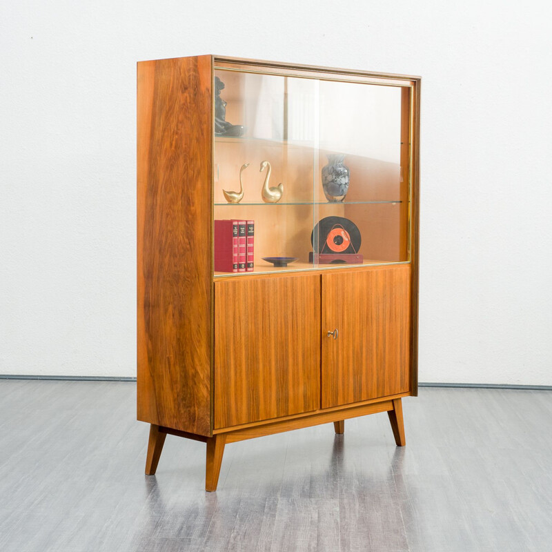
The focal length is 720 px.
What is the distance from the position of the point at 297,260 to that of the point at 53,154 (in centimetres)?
211

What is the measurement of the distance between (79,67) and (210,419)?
8.58 ft

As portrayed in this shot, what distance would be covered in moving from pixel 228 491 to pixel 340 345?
773 millimetres

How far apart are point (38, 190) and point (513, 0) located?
309 cm

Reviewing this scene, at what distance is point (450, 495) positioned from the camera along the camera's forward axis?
2.77 metres

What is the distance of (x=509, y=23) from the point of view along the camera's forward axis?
4277mm

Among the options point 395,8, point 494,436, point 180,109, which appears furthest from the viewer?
point 395,8

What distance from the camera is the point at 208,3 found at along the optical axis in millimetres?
4305

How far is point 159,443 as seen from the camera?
117 inches

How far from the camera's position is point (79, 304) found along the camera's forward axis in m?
4.51

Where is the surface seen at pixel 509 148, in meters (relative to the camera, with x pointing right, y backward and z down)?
(1.41, -4.36, -0.77)

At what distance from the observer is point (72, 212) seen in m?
4.46

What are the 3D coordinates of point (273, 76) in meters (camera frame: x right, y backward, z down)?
(-0.01, -2.90, -0.80)

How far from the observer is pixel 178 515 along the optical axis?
2.58 m

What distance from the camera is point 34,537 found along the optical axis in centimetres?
240

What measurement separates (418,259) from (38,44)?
270 centimetres

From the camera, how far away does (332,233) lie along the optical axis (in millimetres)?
3189

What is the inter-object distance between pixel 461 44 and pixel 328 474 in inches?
107

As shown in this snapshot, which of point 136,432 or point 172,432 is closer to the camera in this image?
point 172,432

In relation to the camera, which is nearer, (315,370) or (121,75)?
(315,370)

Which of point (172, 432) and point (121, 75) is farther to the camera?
point (121, 75)

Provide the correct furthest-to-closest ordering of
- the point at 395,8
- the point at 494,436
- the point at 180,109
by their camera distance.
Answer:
the point at 395,8, the point at 494,436, the point at 180,109

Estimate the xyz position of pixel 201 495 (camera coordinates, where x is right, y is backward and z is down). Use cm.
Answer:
(-28, -276, 84)
